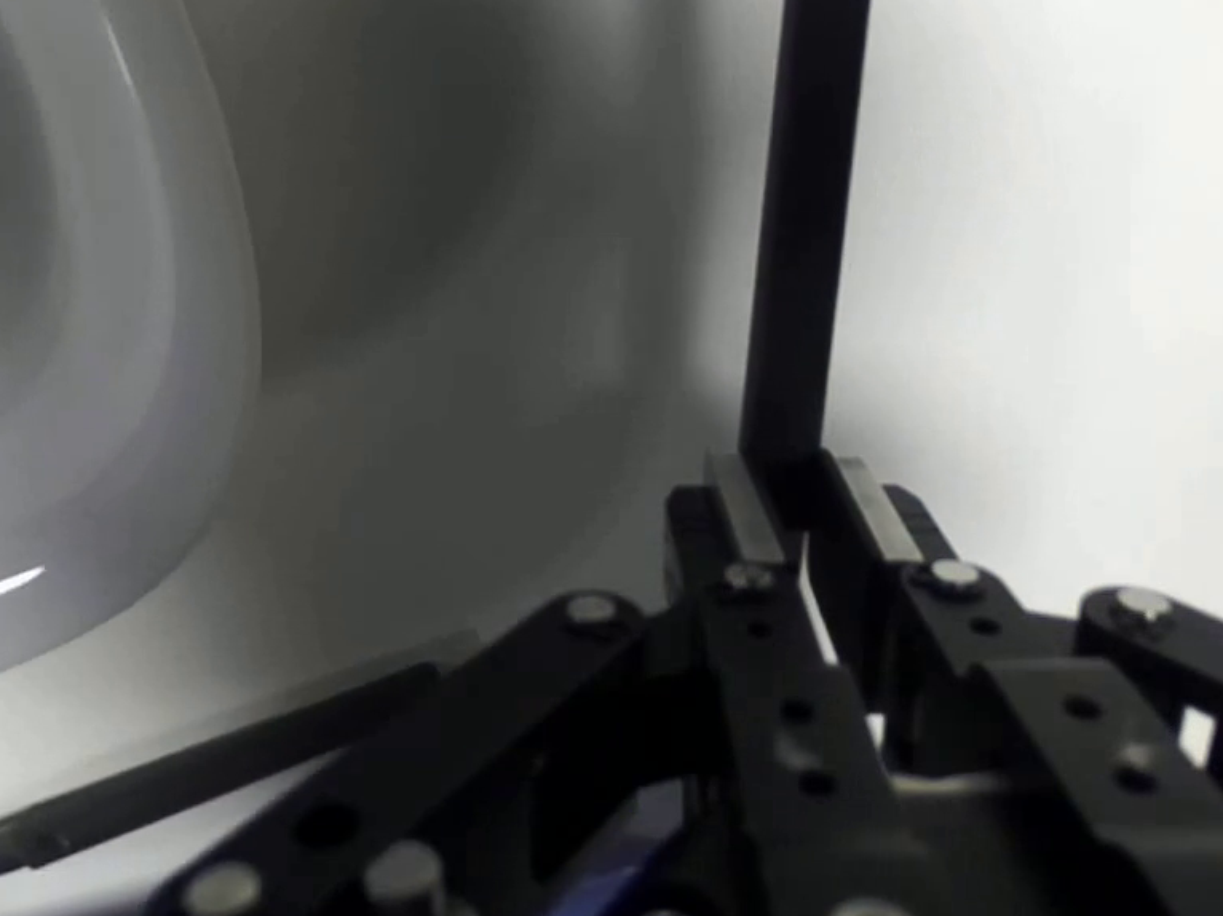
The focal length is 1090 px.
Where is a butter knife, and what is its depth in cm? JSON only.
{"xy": [815, 149], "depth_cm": 15.0}
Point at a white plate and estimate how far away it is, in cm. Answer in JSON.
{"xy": [193, 227], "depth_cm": 21.7}
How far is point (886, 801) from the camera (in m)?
0.084
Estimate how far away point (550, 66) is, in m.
0.205
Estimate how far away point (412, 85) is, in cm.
20.7
